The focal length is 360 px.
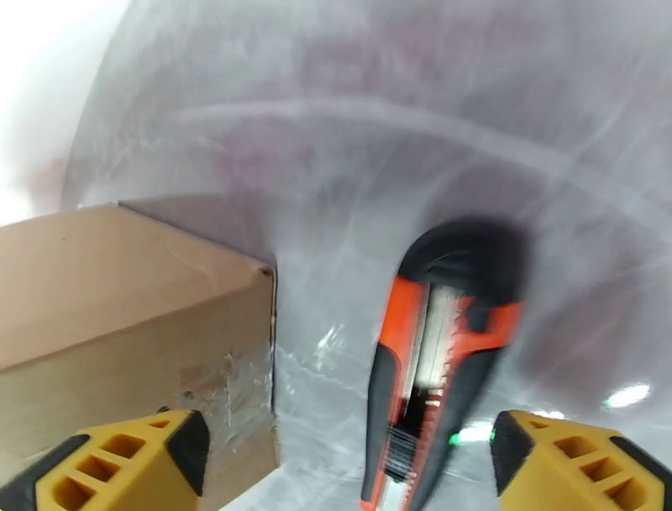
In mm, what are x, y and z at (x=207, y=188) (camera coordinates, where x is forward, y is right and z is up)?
(175, -74, 37)

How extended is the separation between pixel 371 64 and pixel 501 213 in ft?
0.221

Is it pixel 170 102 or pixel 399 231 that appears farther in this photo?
pixel 170 102

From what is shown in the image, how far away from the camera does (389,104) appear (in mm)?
110

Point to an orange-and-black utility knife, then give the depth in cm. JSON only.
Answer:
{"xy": [437, 369], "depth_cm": 10.2}

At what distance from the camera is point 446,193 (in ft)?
0.346

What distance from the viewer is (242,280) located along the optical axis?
142mm

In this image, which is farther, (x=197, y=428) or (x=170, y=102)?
(x=170, y=102)

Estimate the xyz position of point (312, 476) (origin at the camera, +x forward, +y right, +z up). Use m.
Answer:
(0.174, -0.020, -0.126)

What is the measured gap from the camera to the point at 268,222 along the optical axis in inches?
5.99

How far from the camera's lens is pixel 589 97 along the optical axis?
0.239ft

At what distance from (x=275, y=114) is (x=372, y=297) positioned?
0.279 feet

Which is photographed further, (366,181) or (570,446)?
(366,181)

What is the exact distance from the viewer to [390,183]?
0.116m

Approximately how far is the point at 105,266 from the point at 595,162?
19.3 cm

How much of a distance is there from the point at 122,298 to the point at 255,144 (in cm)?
8.7

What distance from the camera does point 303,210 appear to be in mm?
139

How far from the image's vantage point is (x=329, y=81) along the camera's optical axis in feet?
0.398
